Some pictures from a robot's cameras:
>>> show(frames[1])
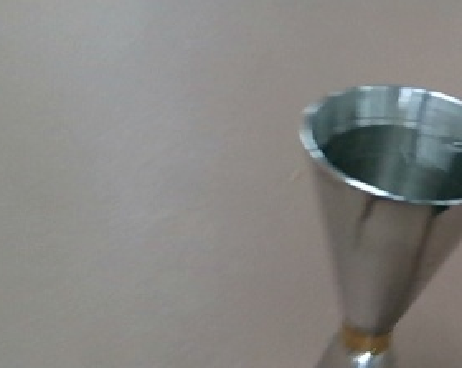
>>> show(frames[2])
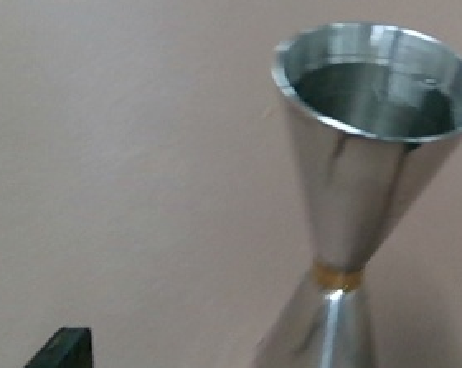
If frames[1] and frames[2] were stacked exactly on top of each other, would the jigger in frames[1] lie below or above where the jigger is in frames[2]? below
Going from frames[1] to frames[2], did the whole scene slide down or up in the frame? up
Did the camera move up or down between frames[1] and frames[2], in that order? down
